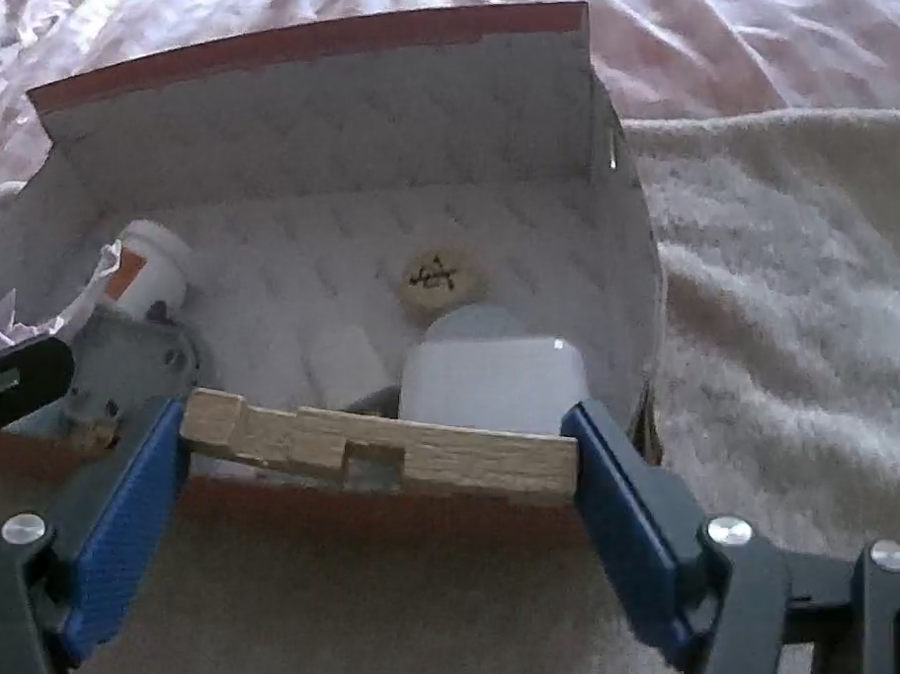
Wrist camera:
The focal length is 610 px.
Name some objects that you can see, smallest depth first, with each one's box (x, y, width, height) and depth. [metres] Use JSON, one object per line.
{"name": "white plastic container", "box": [399, 337, 191, 97], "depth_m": 0.163}
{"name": "round wooden piece", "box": [398, 247, 88, 72], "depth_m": 0.223}
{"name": "white plastic container", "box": [104, 220, 90, 101], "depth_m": 0.235}

